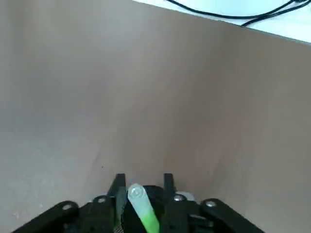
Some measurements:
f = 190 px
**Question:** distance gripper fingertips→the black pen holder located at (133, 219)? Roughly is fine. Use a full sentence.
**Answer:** The separation between the fingertips and the black pen holder located at (133, 219) measures 120 millimeters.

